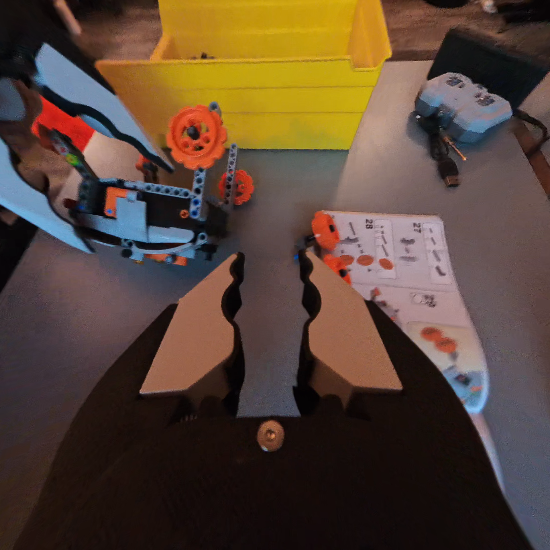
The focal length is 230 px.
Query: How far back from the lens is the open instruction booklet at (x=402, y=267), in cm? Reply in plain English.
Result: Around 23 cm.
Query: how far away is the model at (x=166, y=208) from the small orange sub-assembly at (x=326, y=227)
Answer in cm. Reply in plain English.
Result: Around 14 cm.
Query: Can you tell how far the small orange sub-assembly at (x=326, y=227) is from the camera, in cm? Reply in plain English.
Result: 22 cm from the camera.
Query: Which one's nearer, the yellow bin at (x=253, y=98) or the model at (x=166, y=208)? Reply in plain English.
Result: The model, it seems.
Query: Which of the point at (x=525, y=21) and the point at (x=33, y=7) is at the front, depth-wise? Reply in plain English.
Result: It's the point at (x=33, y=7).
Query: Range to the point at (x=180, y=364), in cm? Reply in plain English.
Result: Maybe 7 cm.
